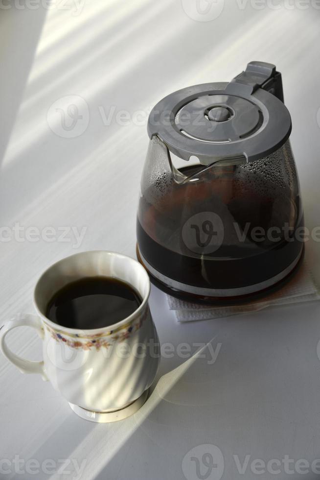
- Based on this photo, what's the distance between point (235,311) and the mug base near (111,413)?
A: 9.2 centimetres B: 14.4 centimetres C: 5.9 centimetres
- B
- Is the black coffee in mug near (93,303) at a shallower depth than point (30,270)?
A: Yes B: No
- A
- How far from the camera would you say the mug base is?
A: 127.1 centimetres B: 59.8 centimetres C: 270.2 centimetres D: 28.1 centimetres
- B
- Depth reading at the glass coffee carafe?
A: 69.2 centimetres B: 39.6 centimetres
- A
